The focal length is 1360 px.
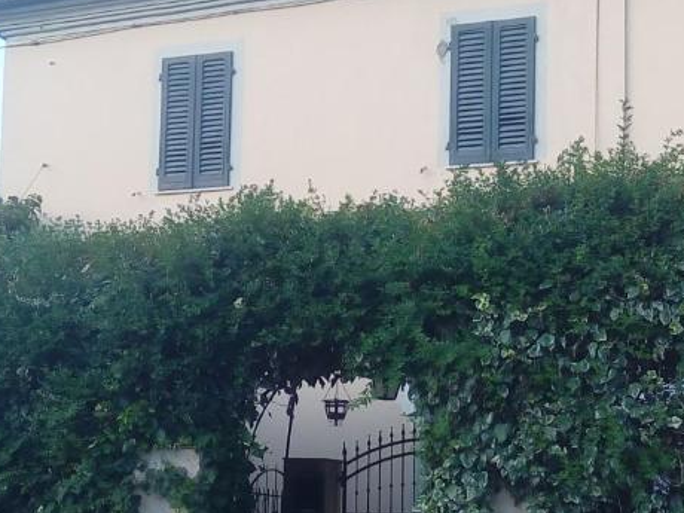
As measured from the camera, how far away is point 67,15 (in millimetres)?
15427

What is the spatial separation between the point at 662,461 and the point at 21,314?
15.4ft

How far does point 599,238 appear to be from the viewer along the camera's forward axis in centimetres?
883

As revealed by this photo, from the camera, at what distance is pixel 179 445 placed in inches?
375

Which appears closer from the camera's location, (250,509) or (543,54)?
(250,509)

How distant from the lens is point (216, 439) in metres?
9.61

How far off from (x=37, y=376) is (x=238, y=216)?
193 cm

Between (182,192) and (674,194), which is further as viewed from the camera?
(182,192)

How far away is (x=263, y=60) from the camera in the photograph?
570 inches

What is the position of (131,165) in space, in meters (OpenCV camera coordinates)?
(-2.27, -0.97, 14.83)

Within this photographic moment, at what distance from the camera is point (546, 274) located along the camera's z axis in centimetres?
886

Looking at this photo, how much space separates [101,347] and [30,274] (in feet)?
2.97

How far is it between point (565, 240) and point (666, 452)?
1517 mm

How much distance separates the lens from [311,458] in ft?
41.1

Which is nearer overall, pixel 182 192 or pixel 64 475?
pixel 64 475

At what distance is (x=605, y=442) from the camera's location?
8564mm

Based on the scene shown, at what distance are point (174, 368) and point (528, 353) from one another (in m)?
2.49

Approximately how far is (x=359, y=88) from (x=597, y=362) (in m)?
6.02

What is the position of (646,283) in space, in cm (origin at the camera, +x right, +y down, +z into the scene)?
(194, 17, 865)

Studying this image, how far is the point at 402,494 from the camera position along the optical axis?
12.4 meters

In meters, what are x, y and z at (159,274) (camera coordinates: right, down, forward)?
(-1.30, 0.13, 9.73)
